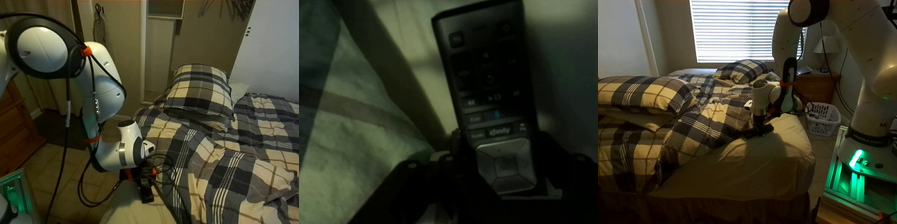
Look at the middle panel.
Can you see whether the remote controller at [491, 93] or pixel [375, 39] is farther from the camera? pixel [375, 39]
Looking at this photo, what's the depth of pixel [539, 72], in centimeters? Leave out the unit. 14.6
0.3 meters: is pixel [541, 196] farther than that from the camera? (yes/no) no
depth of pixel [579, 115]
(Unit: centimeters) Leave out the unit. 14.7
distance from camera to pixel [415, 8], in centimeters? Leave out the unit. 15.1
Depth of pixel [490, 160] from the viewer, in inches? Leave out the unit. 5.5
